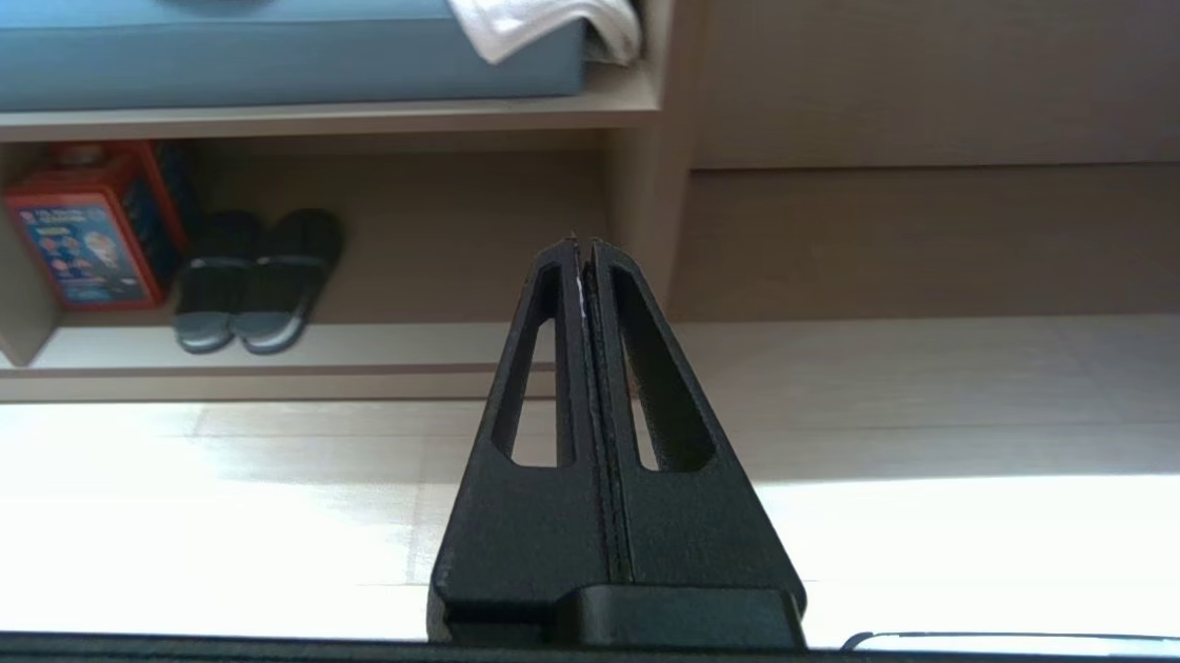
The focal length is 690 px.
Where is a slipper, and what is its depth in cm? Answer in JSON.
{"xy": [297, 254], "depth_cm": 99.1}
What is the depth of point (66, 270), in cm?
90.9
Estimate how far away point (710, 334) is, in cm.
100.8
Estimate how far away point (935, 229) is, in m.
1.155
